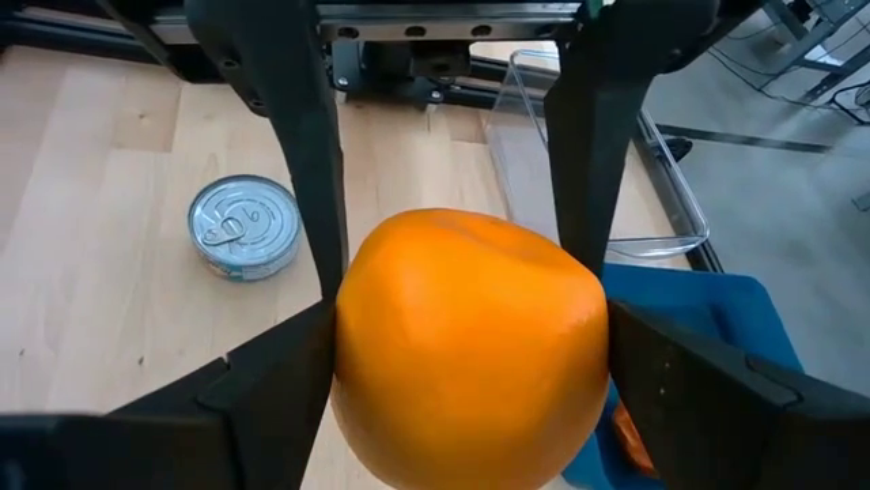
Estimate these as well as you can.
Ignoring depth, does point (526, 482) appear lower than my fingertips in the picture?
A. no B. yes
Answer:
B
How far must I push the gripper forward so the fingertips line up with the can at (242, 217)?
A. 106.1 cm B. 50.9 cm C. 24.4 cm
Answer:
C
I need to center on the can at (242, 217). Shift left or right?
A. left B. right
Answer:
A
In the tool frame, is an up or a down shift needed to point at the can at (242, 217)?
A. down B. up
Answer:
A
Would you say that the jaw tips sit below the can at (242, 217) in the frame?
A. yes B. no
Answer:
A
